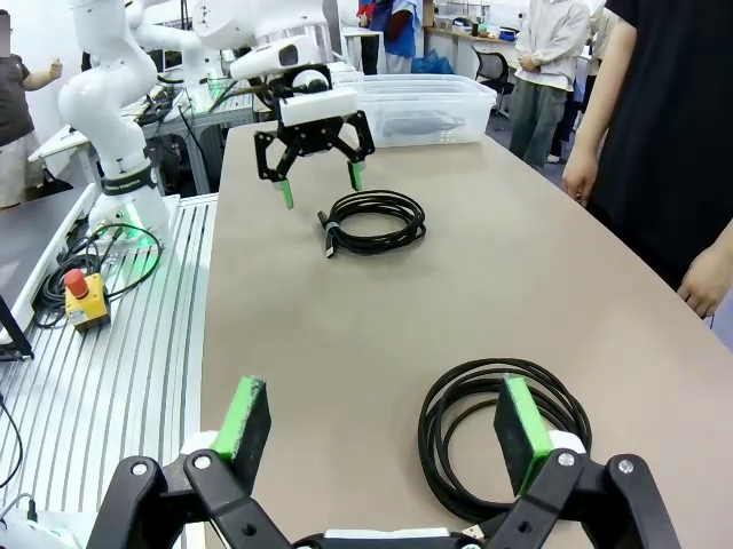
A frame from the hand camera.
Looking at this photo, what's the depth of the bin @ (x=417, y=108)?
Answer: ~76.5 cm
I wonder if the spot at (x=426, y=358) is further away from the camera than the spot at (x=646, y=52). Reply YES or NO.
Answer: NO
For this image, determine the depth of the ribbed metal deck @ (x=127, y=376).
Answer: ~54.9 cm
